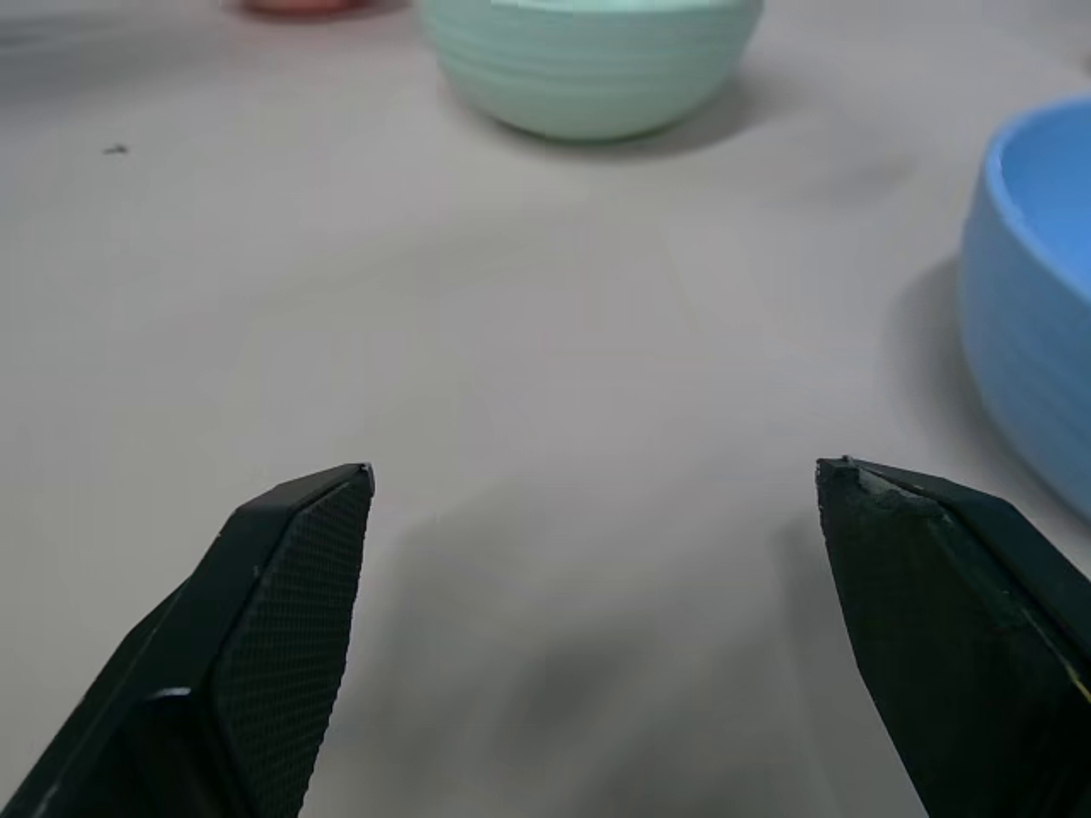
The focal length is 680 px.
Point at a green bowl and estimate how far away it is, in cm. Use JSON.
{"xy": [592, 58], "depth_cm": 19.8}
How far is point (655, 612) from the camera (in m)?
0.119
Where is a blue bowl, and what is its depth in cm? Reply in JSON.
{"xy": [1035, 295], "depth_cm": 11.4}
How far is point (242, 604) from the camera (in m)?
0.063
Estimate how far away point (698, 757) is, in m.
0.103
